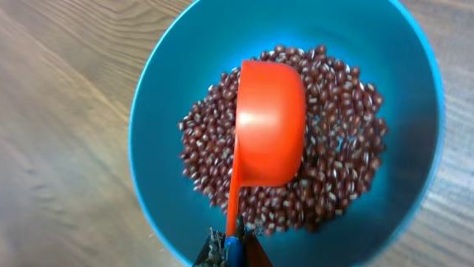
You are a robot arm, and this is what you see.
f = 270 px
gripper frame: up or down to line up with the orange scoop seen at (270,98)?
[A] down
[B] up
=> [B] up
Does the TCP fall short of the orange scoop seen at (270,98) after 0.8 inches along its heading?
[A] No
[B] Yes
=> [B] Yes
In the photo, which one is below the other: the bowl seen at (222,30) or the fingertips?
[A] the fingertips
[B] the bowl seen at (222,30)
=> [A] the fingertips
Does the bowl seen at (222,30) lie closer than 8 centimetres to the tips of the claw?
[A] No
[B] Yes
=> [A] No
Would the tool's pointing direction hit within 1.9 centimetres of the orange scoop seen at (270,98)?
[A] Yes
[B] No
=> [B] No
